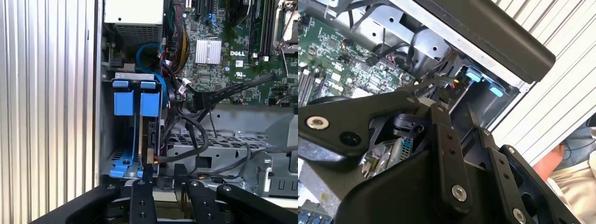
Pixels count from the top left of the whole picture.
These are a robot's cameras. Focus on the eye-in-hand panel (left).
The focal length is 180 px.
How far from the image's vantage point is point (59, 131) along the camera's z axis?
0.372 m

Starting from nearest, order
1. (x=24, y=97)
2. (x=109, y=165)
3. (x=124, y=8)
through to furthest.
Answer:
(x=124, y=8)
(x=109, y=165)
(x=24, y=97)

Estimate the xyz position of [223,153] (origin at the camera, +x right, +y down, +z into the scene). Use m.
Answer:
(0.109, 0.058, 0.270)

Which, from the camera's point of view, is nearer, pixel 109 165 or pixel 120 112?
pixel 120 112

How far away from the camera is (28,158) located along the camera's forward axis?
0.381 m

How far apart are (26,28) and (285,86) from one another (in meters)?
0.498

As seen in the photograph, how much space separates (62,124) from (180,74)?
252 millimetres

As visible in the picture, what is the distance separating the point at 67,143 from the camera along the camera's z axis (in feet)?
1.228

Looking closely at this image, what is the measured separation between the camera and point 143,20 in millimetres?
191

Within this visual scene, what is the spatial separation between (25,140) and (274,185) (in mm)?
455

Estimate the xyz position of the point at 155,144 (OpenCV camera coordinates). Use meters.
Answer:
(0.006, 0.035, 0.218)

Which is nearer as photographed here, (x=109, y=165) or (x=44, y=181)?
(x=109, y=165)

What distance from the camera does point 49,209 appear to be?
0.386m

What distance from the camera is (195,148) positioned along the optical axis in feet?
0.882

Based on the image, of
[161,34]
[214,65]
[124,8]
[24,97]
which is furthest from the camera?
[24,97]

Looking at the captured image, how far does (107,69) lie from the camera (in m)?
0.216

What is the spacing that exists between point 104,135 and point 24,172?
0.263m

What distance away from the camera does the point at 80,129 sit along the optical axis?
1.218 feet

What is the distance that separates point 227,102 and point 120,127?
200 millimetres

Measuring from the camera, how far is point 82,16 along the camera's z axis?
0.354 meters

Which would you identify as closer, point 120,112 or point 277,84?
point 120,112

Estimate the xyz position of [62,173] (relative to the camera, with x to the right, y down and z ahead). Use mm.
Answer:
(-180, 123, 379)

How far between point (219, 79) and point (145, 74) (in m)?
0.186
